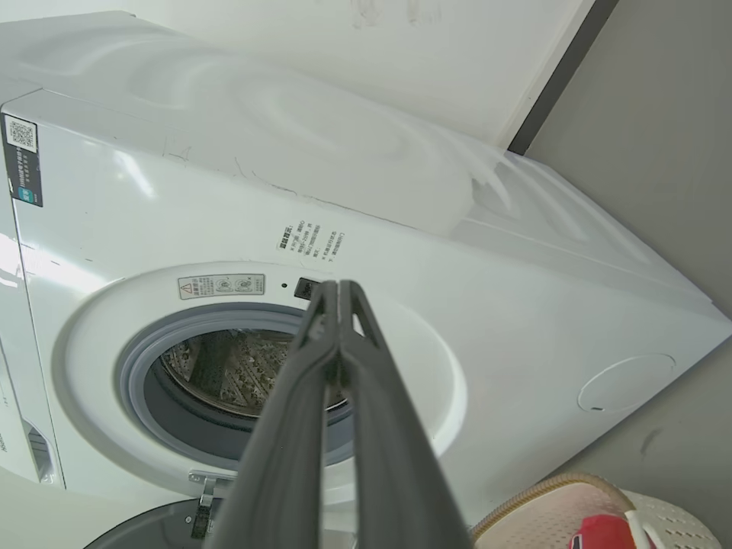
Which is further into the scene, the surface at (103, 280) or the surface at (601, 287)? The surface at (601, 287)
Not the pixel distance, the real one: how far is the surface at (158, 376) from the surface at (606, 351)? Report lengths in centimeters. 54.9 centimetres
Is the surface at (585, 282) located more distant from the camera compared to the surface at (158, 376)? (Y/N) N
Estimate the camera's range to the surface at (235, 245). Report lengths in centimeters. 29.5 centimetres
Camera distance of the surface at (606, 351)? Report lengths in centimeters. 41.9 centimetres
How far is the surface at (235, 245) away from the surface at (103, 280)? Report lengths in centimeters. 12.7 centimetres
